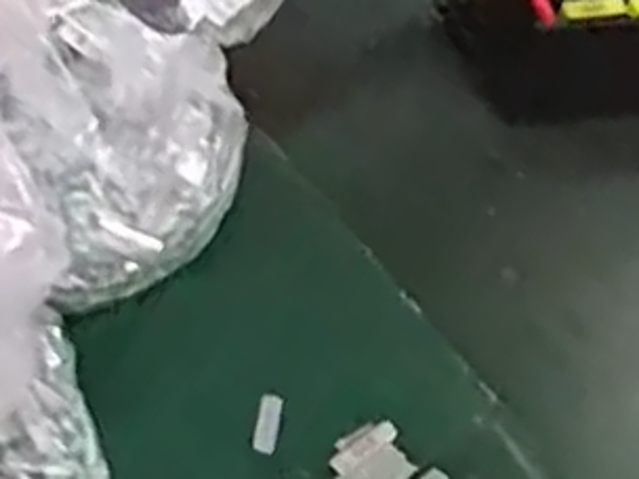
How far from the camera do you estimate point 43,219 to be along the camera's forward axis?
35.4cm

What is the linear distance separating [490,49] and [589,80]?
0.179 ft

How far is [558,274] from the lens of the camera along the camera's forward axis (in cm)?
64.0

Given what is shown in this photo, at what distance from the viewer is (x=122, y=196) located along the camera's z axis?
431 mm

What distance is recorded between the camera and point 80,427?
17.38 inches

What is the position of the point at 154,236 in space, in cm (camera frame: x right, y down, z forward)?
(-6.0, -0.1, 43.6)

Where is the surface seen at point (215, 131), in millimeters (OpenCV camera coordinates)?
(-40, -41, 454)

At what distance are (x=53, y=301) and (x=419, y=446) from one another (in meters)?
0.15

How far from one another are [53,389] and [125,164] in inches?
3.37

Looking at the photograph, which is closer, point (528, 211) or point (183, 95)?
point (183, 95)

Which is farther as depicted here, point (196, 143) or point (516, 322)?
point (516, 322)

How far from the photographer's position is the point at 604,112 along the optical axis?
620 mm

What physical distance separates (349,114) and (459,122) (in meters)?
0.06

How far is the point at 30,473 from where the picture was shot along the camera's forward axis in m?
0.42

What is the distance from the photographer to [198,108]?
1.485ft

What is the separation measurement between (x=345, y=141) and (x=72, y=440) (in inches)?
9.54

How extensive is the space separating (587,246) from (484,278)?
5.7cm

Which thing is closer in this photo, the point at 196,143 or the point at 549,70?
the point at 196,143

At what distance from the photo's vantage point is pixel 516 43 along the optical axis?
0.60 metres

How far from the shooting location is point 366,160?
0.61m

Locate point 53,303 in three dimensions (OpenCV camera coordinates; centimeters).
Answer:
(-10.2, 2.4, 45.8)
